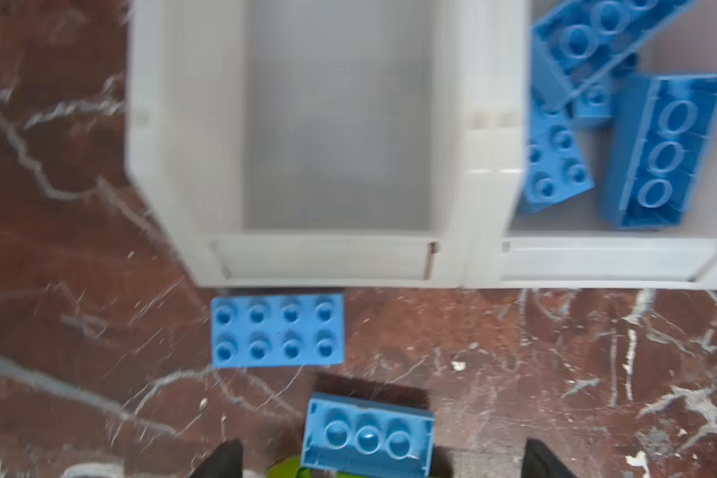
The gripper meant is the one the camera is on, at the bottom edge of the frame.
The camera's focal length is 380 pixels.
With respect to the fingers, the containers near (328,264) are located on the left.
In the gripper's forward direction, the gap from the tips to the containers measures 0.08 metres.
